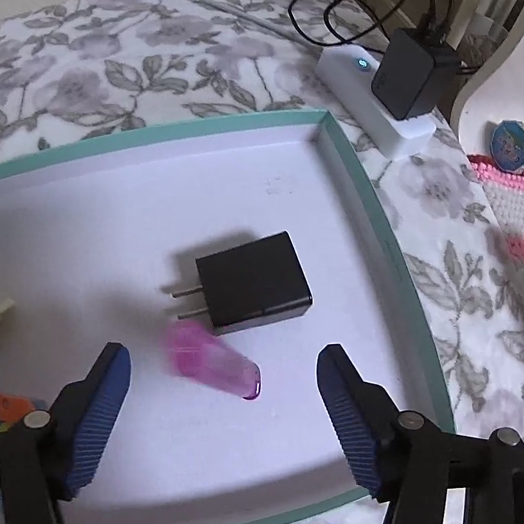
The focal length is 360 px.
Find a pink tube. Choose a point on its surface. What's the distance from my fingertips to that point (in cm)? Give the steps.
Where the fingertips would meet: pixel (223, 353), depth ≈ 12.9 cm
Pink tube: pixel (213, 358), depth ≈ 18.0 cm
Forward = object depth - fingertip depth = 18.0 - 12.9 = 5.1 cm
Right of the fingertips ≈ -0.4 cm
Down from the fingertips ≈ 1.7 cm
Straight-line distance = √(forward² + right² + down²) = √(5.1² + (-0.4)² + 1.7²) = 5.4 cm
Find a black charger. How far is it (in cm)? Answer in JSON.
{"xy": [399, 89], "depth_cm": 21.8}
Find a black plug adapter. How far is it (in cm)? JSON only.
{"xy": [254, 281], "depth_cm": 17.6}
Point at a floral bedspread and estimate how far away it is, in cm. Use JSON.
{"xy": [96, 59], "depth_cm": 29.1}
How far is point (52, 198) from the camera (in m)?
0.224
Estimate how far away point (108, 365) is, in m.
0.097
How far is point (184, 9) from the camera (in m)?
0.335
